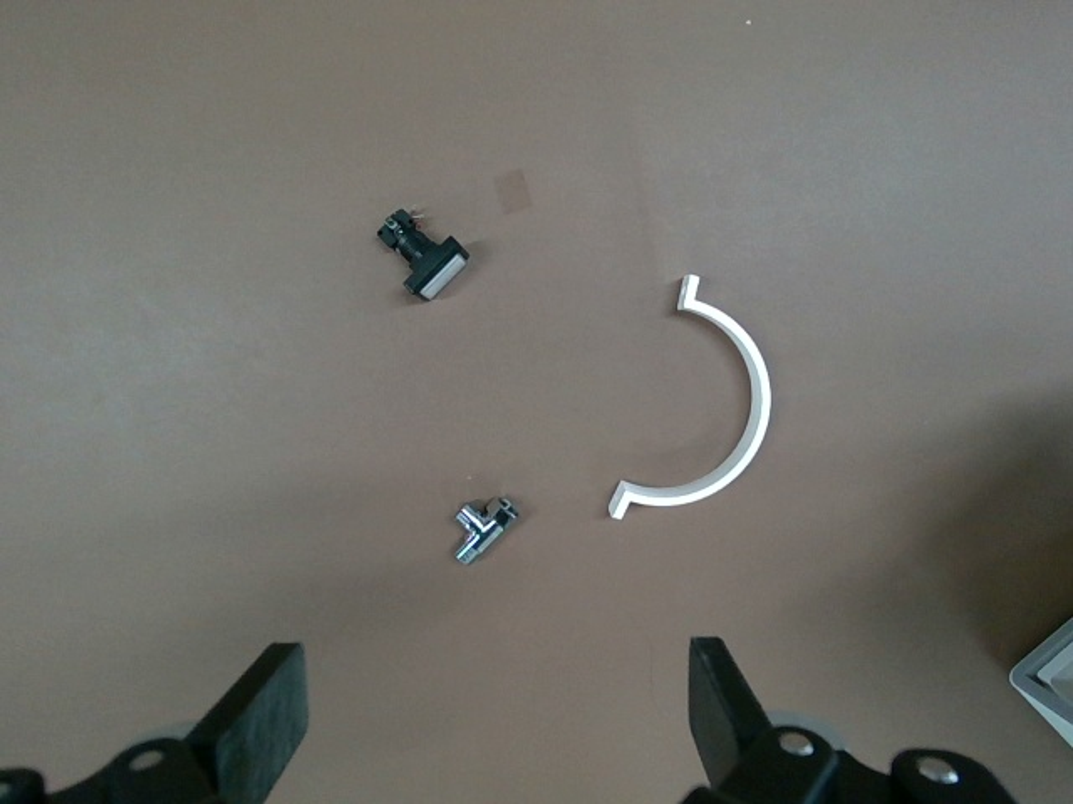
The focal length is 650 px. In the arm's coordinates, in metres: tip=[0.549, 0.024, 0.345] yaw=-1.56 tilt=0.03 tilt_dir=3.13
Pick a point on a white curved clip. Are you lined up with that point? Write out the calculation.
White curved clip: pixel (761, 404)
Where the gripper would land: (529, 434)
Offset right in the image ≈ 0.178 m
Offset up in the image ≈ 0.021 m
Image right, in the arm's axes = (cos(yaw), sin(yaw)) = (cos(-1.56), sin(-1.56)) = (0.011, -1.000)
Image up, in the arm's axes = (-sin(yaw), cos(yaw)) = (1.000, 0.011)
Move = offset right * image right + offset up * image up = 0.178 * (0.011, -1.000) + 0.021 * (1.000, 0.011) = (0.023, -0.178) m
Target = tip + move = (0.549, 0.024) + (0.023, -0.178) = (0.572, -0.154) m
Length of the move = sqrt(0.023^2 + (-0.178)^2) = 0.179 m
Lined up (within 0.02 m)? 0.179 >= 0.02, so no
